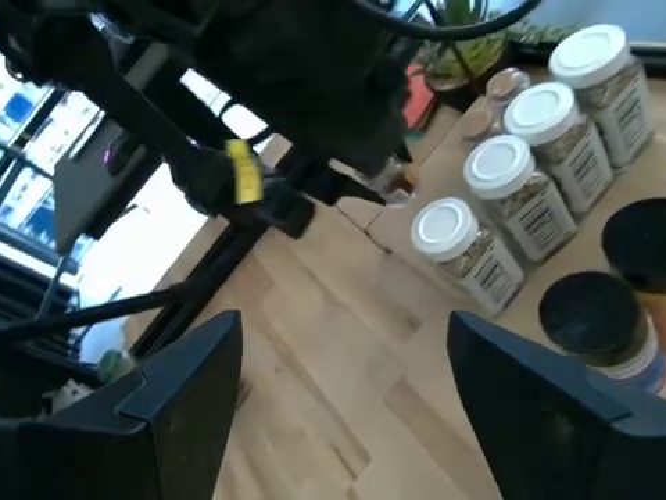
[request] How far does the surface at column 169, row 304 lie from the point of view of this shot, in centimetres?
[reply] It's about 69.4 centimetres away.
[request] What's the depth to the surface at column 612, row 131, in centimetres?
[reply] 33.7 centimetres, roughly.
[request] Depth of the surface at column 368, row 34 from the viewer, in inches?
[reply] About 9.1 inches.
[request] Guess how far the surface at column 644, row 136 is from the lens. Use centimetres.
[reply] Somewhere near 36.1 centimetres.
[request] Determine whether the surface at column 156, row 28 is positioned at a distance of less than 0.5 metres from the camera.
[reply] Yes
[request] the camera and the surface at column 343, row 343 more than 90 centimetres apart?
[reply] No
